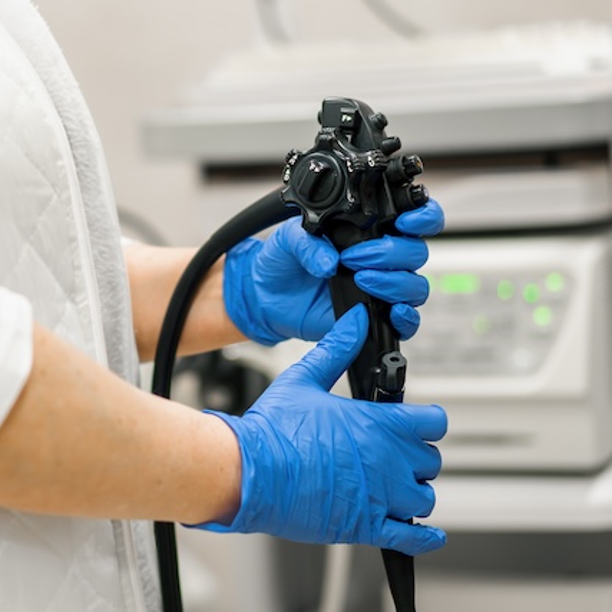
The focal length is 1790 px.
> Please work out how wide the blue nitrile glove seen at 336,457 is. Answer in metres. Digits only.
0.104
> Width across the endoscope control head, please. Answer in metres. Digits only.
0.088
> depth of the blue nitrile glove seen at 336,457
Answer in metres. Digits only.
1.118
